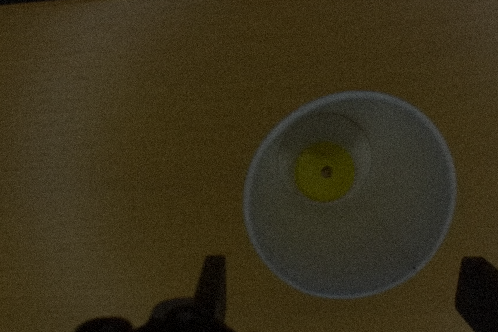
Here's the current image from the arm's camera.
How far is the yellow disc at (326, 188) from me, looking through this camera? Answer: 28.2 cm
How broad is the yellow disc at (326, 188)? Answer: 3.9 cm
